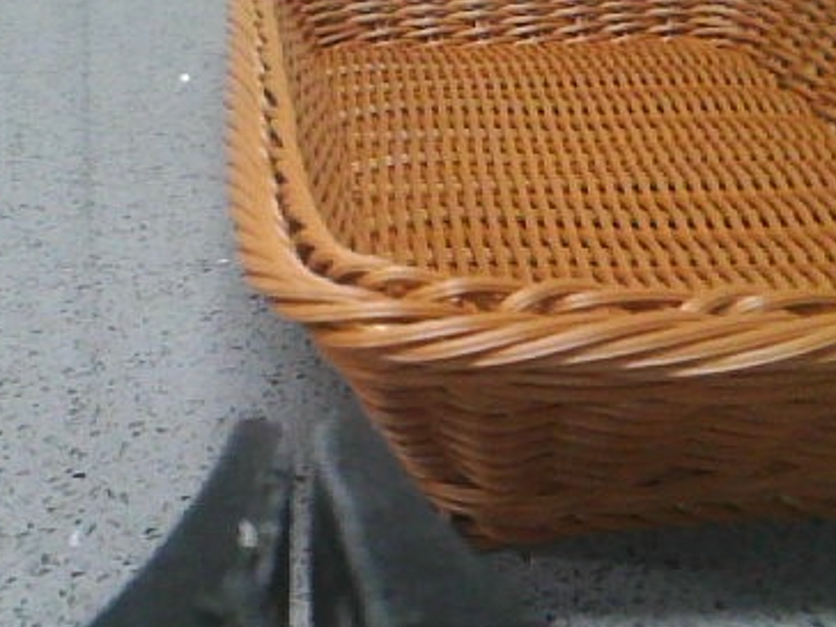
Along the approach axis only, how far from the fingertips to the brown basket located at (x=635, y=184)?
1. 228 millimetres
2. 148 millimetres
1
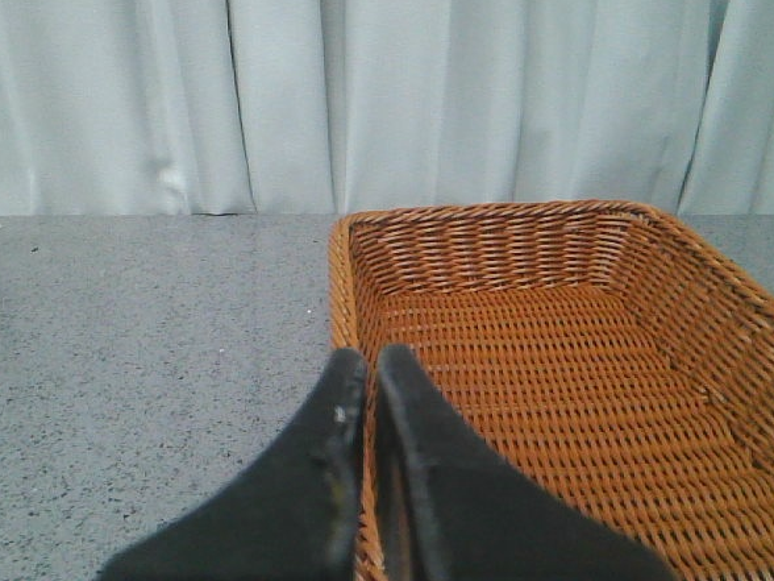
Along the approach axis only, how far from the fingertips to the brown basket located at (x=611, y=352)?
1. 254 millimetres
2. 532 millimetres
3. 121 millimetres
1
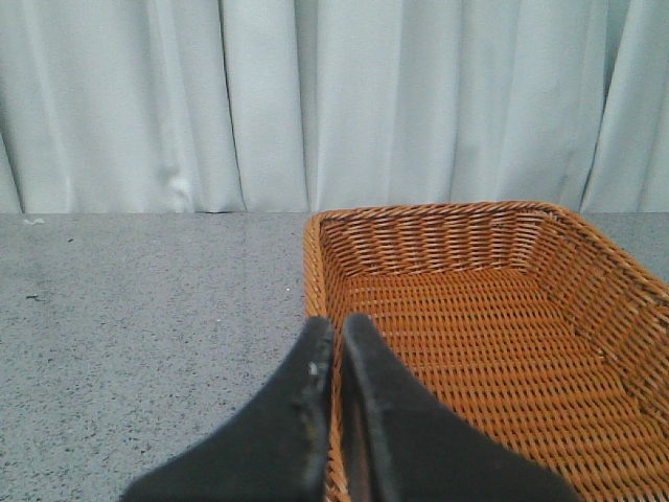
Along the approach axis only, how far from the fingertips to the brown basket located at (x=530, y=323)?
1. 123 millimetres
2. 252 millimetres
2
